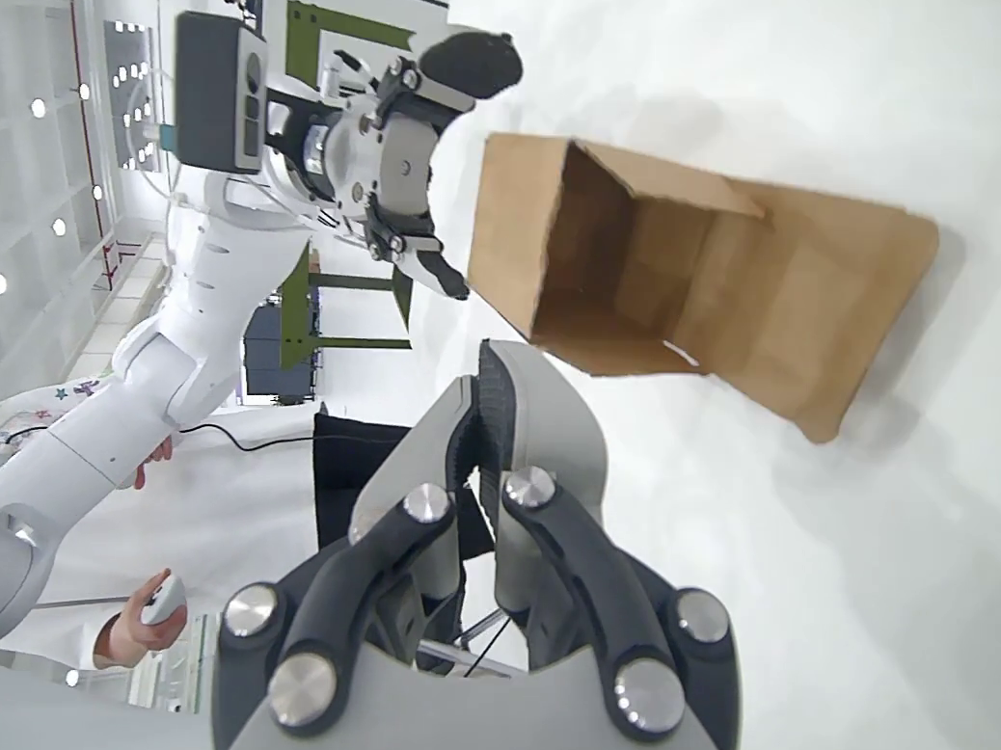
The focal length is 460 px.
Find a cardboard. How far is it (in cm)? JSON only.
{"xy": [627, 263], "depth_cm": 24.8}
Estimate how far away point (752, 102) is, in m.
0.181
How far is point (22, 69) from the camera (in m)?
4.515
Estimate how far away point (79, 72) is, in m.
5.275
